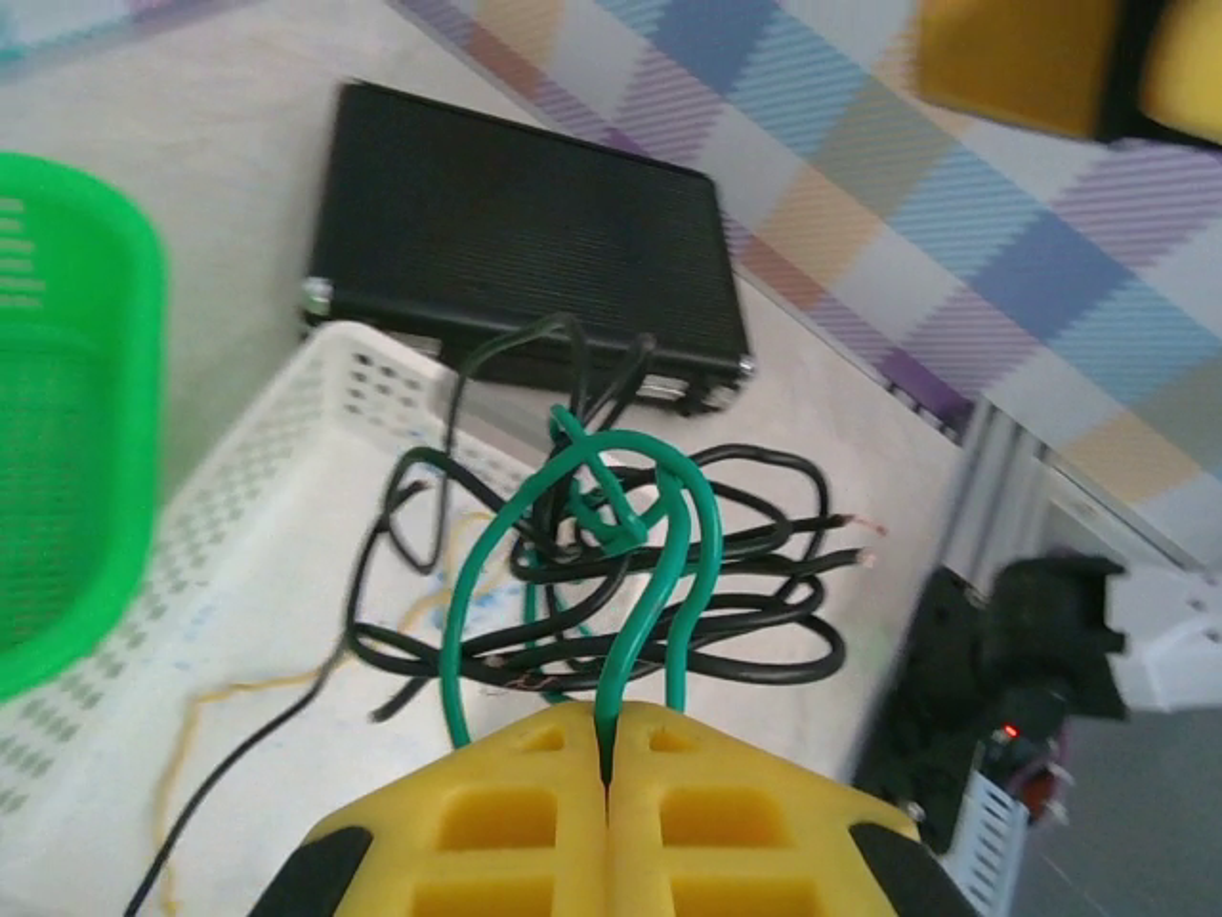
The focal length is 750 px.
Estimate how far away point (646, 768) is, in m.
0.07
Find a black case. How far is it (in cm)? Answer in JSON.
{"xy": [468, 224], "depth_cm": 48.8}
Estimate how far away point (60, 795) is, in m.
0.32
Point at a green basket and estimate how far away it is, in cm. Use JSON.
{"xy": [83, 266], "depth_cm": 38.7}
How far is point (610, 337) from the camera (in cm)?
48.4
